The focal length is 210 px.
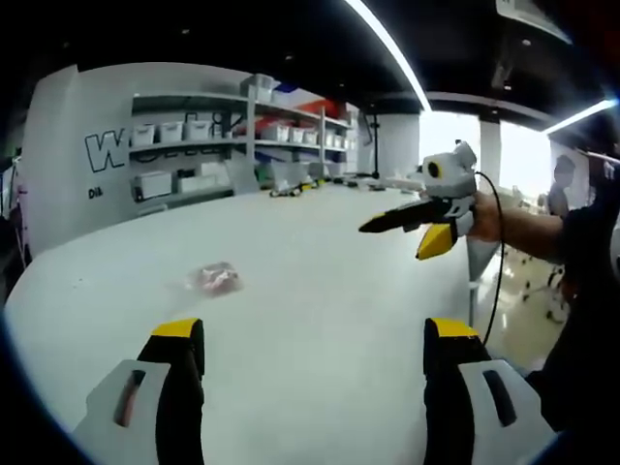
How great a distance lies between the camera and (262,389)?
14.1 centimetres

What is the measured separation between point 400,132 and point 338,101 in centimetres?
177.9

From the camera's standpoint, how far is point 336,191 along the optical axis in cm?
136.5

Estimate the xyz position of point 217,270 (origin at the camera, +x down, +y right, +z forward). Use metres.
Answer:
(0.069, -0.178, 0.342)

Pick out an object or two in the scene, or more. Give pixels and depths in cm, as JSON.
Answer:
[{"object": "white worktop", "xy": [320, 281], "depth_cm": 32.3}]

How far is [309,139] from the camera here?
3.132 meters

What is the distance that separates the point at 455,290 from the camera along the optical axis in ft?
0.895

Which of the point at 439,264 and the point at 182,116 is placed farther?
the point at 182,116

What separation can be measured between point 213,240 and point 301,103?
3.914 metres

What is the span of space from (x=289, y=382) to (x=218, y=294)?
7.27 inches

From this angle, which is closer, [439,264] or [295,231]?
[439,264]

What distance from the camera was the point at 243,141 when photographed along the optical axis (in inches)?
87.49

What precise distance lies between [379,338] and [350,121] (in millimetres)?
4618

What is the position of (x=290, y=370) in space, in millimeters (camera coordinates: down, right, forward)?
(133, -24, 166)

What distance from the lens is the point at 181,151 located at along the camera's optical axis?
7.243 ft

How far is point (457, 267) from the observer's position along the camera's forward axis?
0.342 metres

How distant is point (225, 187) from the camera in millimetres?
2268

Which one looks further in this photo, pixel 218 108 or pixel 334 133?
pixel 334 133
